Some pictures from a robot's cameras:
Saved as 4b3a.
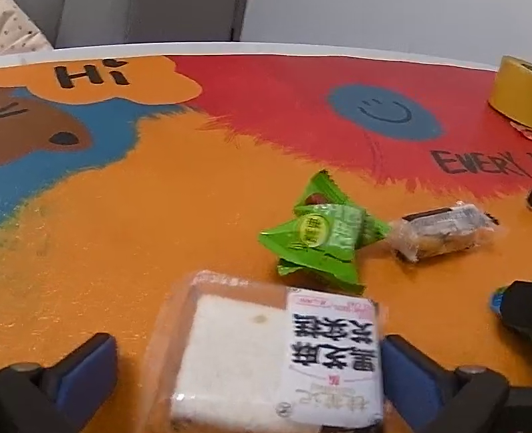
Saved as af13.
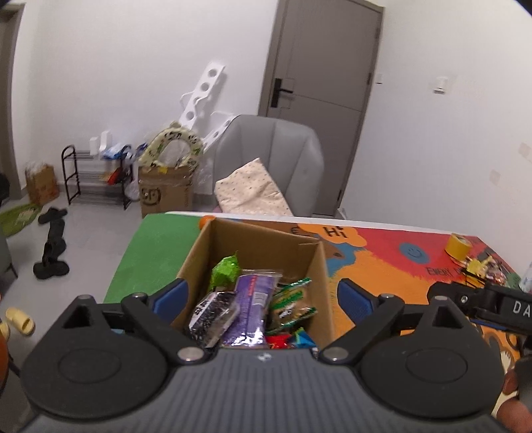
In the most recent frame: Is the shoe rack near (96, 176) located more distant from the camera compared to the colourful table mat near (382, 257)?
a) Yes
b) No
a

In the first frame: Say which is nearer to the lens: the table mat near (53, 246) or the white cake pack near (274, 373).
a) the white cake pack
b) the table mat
a

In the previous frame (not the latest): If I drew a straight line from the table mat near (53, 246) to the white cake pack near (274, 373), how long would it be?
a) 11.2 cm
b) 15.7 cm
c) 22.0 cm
a

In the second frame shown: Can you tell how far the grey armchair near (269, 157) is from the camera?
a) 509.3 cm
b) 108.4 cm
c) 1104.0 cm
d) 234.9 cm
b

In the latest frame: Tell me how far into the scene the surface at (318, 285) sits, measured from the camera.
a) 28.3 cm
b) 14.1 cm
a

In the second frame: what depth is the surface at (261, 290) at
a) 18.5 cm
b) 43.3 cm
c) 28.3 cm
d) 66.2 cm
c

